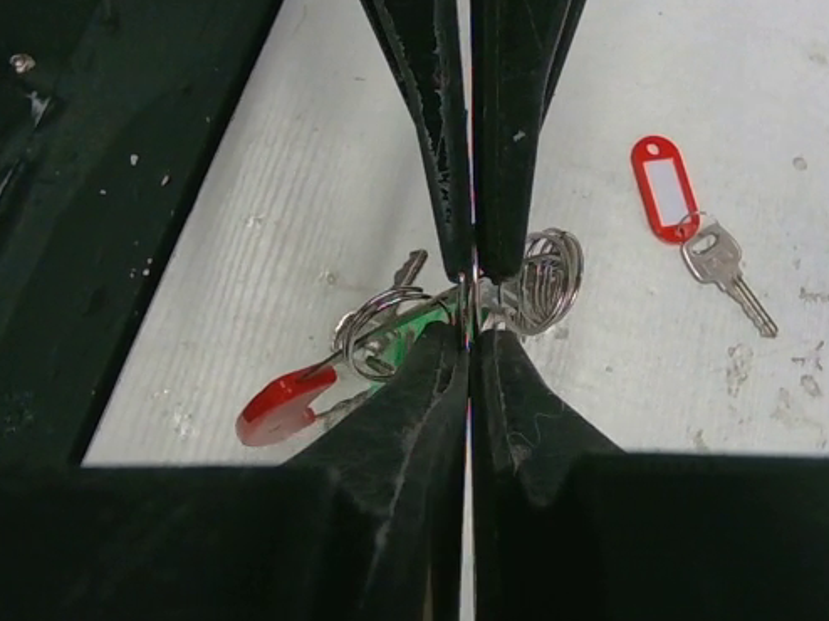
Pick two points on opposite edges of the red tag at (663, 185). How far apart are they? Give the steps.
Actual size ≈ 4.9 cm
Edges: (648, 136), (681, 242)
Size in the image = √((681 − 648)² + (242 − 136)²) = 111 px
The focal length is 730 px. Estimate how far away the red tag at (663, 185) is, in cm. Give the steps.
Distance = focal length × actual size / size in the image = 730 × 4.9 / 111 = 32.2 cm
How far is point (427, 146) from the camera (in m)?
0.124
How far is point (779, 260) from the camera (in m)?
0.314
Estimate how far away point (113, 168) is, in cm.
28.0
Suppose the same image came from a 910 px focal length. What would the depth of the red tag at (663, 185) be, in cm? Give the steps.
Distance = focal length × actual size / size in the image = 910 × 4.9 / 111 = 40.2 cm
